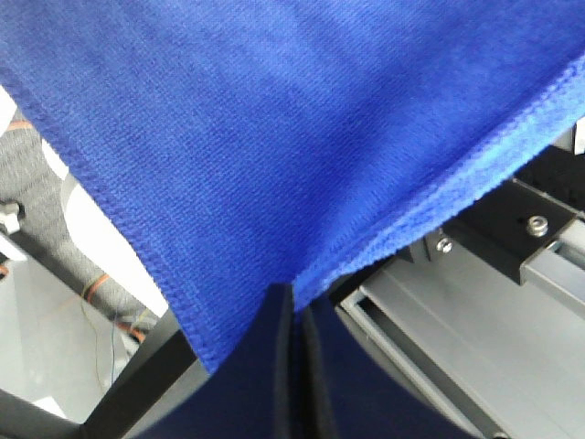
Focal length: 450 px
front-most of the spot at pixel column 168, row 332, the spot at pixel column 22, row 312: the spot at pixel column 168, row 332
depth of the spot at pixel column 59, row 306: 93.5cm
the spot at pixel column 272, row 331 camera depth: 9.2cm
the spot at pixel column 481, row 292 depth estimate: 35.1cm
